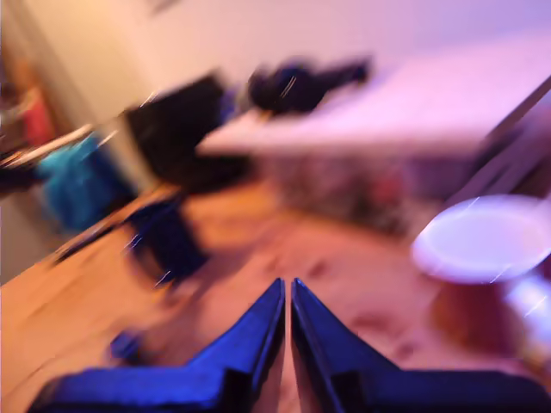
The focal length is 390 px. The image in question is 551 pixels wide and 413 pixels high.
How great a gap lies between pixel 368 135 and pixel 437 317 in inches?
6.80

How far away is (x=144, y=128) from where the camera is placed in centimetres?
78.3

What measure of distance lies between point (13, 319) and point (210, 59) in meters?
0.714

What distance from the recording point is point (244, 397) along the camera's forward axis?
0.219 ft

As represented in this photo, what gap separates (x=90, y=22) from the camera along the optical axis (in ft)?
4.277

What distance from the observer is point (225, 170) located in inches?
33.20

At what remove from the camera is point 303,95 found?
0.500 meters

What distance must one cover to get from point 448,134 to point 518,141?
22.2 centimetres

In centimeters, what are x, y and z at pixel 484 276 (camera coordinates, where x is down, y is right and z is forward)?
(4.2, 12.2, 23.7)

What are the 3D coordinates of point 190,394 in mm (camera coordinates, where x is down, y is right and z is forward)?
(25, -12, 53)

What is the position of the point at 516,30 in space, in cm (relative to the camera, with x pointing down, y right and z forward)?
(-25.2, 33.6, 56.0)

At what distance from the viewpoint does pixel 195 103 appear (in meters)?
0.779

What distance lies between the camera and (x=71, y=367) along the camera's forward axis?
18.32 inches

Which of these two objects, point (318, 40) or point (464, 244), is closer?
point (464, 244)

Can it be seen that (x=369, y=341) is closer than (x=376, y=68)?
Yes

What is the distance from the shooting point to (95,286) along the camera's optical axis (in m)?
0.639

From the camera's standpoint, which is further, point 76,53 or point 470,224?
point 76,53

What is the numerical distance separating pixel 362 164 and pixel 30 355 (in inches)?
19.69

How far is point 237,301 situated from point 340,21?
55.3cm

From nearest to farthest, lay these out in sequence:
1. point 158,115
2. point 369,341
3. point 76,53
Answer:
point 369,341
point 158,115
point 76,53

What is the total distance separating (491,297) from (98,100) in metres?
1.655

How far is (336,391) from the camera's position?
0.068 metres

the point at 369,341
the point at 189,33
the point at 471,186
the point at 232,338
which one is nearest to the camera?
the point at 232,338
